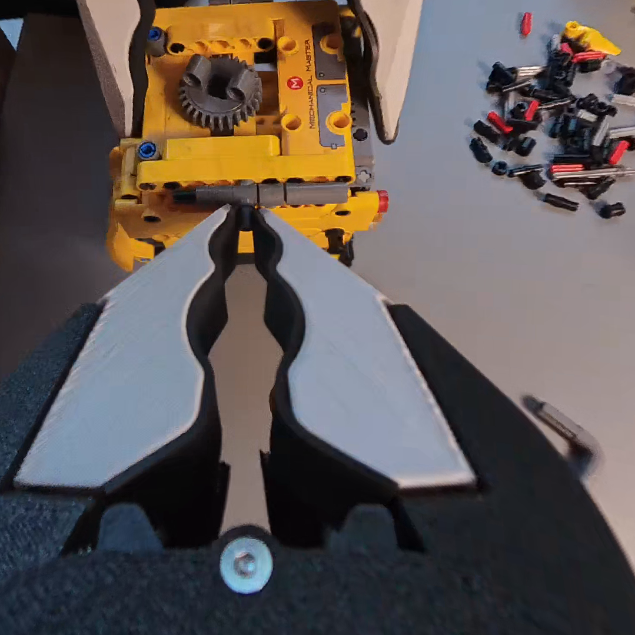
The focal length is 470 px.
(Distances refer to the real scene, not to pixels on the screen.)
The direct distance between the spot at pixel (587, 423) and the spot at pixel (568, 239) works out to 92 mm.
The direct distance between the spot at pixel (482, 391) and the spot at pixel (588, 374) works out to 190 mm.
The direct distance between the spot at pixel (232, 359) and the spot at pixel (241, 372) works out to 8 mm.
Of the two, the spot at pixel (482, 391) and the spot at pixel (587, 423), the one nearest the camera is the spot at pixel (482, 391).
